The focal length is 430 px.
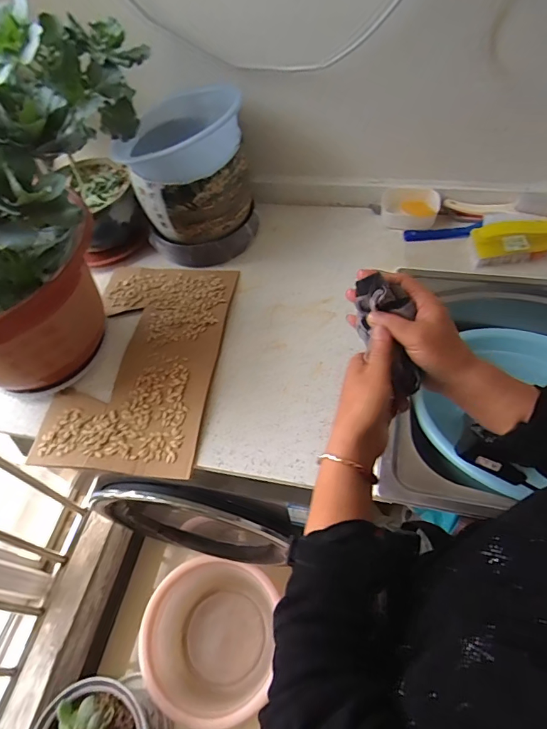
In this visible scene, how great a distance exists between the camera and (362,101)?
83.7cm

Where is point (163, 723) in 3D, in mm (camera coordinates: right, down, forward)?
(-268, 874, 1038)

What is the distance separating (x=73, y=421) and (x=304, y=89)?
2.259ft

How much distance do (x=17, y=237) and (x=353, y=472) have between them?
16.39 inches

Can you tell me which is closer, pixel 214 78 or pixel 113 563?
pixel 214 78

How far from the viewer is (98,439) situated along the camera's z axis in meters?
0.626

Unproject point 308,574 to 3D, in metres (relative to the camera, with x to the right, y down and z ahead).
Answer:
(0.027, 0.164, 0.332)

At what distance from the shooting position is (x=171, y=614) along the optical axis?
1.204 meters

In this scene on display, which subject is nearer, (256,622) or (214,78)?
(214,78)

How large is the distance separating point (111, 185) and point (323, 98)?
429 millimetres

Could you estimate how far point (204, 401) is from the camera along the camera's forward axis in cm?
64.8

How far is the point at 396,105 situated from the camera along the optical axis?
2.778 feet

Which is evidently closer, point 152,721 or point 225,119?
point 225,119

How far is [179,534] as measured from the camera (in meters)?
1.126

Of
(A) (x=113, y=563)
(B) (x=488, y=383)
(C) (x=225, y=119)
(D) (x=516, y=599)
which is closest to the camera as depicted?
(D) (x=516, y=599)

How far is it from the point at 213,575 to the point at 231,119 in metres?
1.189

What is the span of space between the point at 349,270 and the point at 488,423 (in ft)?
1.433

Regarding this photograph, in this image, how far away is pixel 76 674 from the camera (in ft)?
3.634

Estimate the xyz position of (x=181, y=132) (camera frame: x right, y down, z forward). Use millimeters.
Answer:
(-161, -407, 748)

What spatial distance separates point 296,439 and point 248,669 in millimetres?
938

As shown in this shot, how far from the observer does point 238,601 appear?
4.204 feet

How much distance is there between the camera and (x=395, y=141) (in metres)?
0.909

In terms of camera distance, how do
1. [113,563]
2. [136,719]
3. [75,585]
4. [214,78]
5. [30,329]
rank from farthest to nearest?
[113,563], [75,585], [136,719], [214,78], [30,329]
